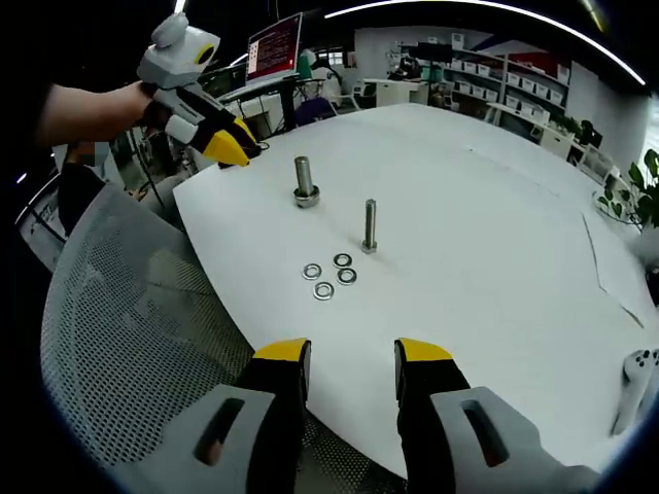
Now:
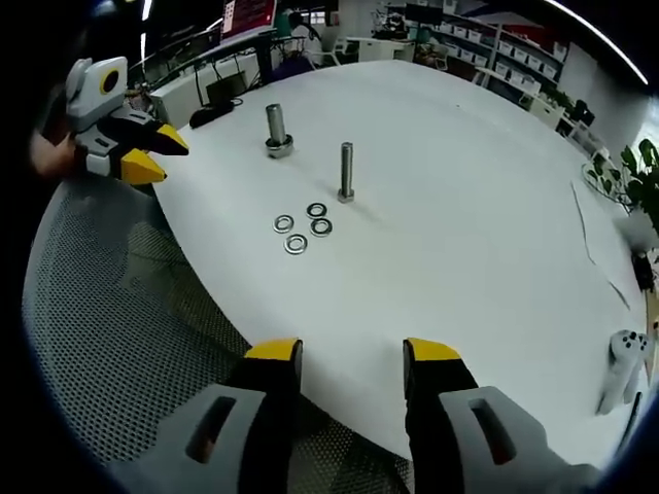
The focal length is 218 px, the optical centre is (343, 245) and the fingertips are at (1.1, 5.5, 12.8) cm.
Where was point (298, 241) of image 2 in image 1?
[326, 288]
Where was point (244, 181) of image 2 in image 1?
[273, 228]
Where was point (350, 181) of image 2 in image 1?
[373, 234]
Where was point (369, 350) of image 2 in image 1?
[374, 372]
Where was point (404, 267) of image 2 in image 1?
[421, 311]
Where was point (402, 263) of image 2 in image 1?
[420, 309]
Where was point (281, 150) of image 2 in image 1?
[308, 201]
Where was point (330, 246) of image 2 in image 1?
[355, 294]
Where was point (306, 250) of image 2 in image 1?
[333, 297]
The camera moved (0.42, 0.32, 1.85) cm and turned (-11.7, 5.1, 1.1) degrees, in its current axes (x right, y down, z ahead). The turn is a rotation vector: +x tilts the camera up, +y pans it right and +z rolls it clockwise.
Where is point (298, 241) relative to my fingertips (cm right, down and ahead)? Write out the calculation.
Same point in image 1: (326, 288)
Lens distortion: small
Corrected for the turn = (326, 288) rotated by (11.7, -5.1, -1.1) degrees = (307, 244)
Parallax in x = 307 - 298 = 9 px, too small to triangulate
Depth ≈ 18.3 cm
Right of the camera = (x - centre x) * depth / focal length = (298 - 343) * 18.3 / 218 = -3.8 cm
Down from the camera = (y - centre y) * depth / focal length = (241 - 245) * 18.3 / 218 = -0.3 cm
Offset = (right, down, depth) - fingertips = (-3.8, -0.3, 18.3) - (1.1, 5.5, 12.8) = (-4.9, -5.8, 5.5) cm
If I closed now, would that point be between the fingertips? no
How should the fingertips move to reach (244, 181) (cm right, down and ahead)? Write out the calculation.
Same point in image 1: (273, 228)
Lens distortion: small
Corrected for the turn = (273, 228) rotated by (11.7, -5.1, -1.1) degrees = (247, 182)
Parallax in x = 247 - 244 = 3 px, too small to triangulate
Depth ≈ 22.9 cm
Right of the camera ≈ -11.6 cm
Down from the camera ≈ -7.5 cm
Offset = (right, down, depth) - fingertips = (-11.6, -7.5, 22.9) - (1.1, 5.5, 12.8) = (-12.7, -13.0, 10.1) cm
If I closed now, would that point be between the fingertips? no
